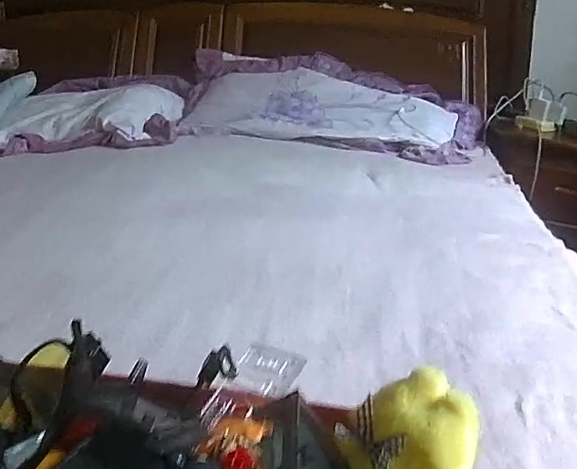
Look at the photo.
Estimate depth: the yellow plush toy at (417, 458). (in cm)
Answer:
24.7 cm.
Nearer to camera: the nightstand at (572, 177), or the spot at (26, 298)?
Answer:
The spot at (26, 298).
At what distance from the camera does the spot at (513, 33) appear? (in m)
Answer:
1.783 m.
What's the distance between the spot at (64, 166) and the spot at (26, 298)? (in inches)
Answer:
26.5 in.
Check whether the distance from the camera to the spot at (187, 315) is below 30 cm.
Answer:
No.
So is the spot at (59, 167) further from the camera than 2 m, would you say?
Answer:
No.
